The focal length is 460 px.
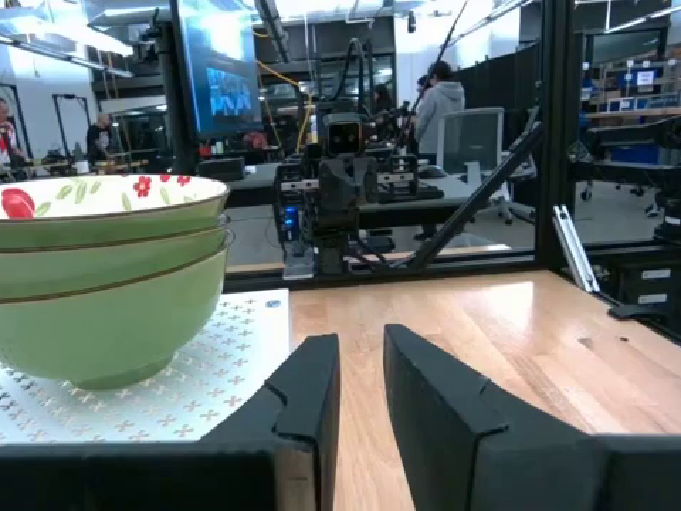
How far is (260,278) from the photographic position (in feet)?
2.646

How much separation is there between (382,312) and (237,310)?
0.408m

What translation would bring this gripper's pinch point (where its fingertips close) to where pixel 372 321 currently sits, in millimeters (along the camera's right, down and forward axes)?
(39, 69, 517)

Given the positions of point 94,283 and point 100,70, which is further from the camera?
point 100,70

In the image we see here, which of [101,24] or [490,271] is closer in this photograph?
[490,271]

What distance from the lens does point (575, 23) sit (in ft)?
2.445

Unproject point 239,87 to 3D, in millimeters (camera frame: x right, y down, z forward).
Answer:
(-309, -509, 1375)

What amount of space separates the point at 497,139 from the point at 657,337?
3107mm

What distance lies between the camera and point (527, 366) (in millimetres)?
492

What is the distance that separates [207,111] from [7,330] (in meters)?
1.090

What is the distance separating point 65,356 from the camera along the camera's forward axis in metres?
0.161

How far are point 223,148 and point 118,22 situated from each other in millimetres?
5169

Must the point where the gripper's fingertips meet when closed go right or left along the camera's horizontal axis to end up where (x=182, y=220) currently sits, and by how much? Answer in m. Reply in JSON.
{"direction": "left", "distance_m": 0.061}

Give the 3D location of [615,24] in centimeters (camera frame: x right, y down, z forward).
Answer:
(334.9, -282.3, 581.7)

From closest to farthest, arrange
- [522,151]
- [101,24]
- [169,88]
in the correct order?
[522,151]
[169,88]
[101,24]

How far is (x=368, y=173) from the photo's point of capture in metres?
0.591

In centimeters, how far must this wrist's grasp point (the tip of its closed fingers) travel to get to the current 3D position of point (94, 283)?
9.8

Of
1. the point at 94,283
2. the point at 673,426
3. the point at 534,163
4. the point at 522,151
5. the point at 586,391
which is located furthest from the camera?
the point at 534,163

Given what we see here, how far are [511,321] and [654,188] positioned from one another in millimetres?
386

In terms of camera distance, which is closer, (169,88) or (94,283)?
(94,283)

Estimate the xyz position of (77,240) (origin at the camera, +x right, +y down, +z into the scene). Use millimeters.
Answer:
(-87, -5, 146)

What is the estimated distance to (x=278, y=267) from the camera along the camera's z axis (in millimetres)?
858

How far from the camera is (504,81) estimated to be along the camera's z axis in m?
4.615

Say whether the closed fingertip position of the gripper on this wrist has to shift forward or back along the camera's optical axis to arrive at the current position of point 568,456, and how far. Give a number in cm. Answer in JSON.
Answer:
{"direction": "back", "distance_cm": 6.9}

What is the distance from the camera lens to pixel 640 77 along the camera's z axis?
18.791 ft

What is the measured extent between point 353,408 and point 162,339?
29.6cm

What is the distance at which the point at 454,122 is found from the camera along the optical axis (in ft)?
11.341
